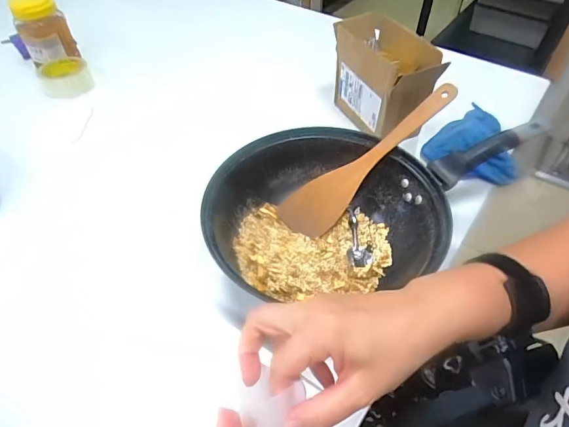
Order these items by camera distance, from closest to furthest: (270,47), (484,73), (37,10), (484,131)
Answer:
(484,131)
(37,10)
(484,73)
(270,47)

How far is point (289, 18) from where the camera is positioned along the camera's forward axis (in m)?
1.301

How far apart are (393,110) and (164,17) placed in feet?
3.693

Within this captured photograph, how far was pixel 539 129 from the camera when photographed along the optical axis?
0.594 meters

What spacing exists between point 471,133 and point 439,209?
10.00 inches

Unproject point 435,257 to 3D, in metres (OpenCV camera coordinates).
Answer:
(0.182, 0.053, 0.485)

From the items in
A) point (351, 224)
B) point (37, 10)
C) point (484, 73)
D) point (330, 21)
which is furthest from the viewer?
point (330, 21)

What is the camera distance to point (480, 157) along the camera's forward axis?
1.916 feet

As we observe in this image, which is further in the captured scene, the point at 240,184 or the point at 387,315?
the point at 240,184

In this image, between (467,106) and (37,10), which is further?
(467,106)

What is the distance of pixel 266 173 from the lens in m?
0.651

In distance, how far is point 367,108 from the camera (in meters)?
0.737

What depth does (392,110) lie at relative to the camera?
70.6 centimetres

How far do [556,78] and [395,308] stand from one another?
157.7cm

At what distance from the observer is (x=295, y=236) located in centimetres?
60.5

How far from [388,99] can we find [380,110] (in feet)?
0.085

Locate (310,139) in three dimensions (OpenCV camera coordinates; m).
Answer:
(0.041, -0.120, 0.647)

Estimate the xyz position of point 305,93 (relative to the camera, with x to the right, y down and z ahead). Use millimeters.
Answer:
(90, -511, 1720)

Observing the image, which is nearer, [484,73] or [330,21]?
[484,73]

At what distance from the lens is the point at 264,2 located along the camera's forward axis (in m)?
1.269

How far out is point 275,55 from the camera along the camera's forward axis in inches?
59.83

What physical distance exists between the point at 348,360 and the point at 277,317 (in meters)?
0.054

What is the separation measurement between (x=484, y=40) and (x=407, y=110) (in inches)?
58.27
